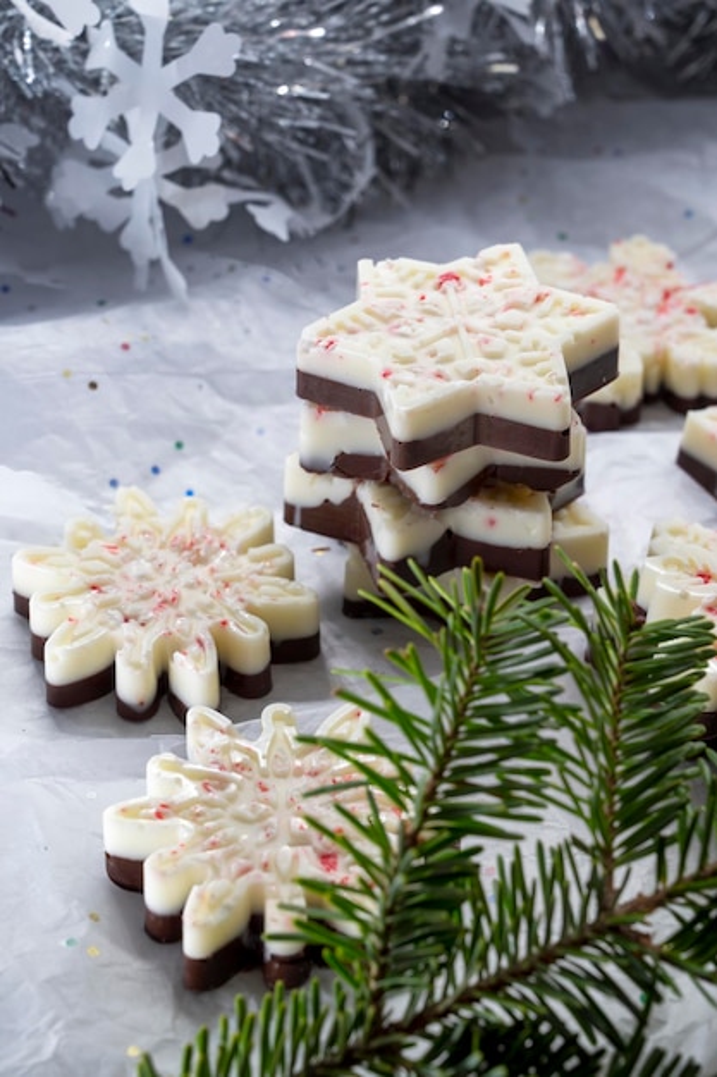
Going straight from the stack of chocolate snowflakes @ (453,420) to the snowflake-shaped chocolate @ (459,355) covers 21 millimetres.
The estimated depth of pixel (277,305) from the camera is 729 millimetres.
Between pixel (245,174) and pixel (79,255), the distance is 54 millimetres.
